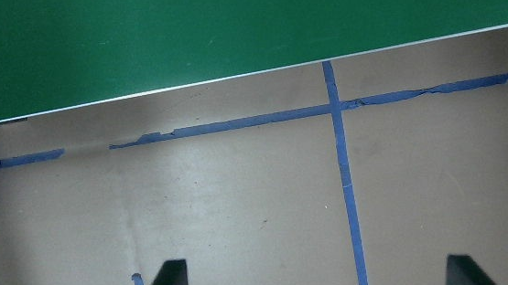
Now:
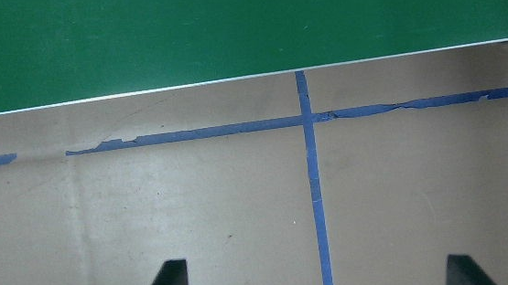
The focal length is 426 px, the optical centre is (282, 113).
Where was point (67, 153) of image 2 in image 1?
[110, 146]
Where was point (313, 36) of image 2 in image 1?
[339, 26]
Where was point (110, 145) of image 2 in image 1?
[149, 138]
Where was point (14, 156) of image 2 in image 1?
[62, 151]
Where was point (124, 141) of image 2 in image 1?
[162, 134]
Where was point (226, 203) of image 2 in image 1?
[260, 190]
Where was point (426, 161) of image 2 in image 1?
[455, 144]
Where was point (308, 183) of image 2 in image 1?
[338, 169]
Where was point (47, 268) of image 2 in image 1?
[96, 254]
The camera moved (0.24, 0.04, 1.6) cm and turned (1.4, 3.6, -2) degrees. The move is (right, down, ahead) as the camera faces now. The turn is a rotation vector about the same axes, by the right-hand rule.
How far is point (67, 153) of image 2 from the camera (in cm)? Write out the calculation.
Same point in image 1: (110, 146)
Lens distortion: small
Without the rotation = (110, 146) rotated by (-1.4, -3.6, 2) degrees = (76, 151)
Shift in x = 76 − 67 = 9 px, too small to triangulate
Depth by eye ≈ 43.6 cm
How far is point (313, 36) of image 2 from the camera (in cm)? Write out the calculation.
Same point in image 1: (339, 26)
Lens distortion: small
Without the rotation = (339, 26) rotated by (-1.4, -3.6, 2) degrees = (315, 39)
Shift in y = 39 − 36 = 3 px, too small to triangulate
Depth by eye ≈ 35.6 cm
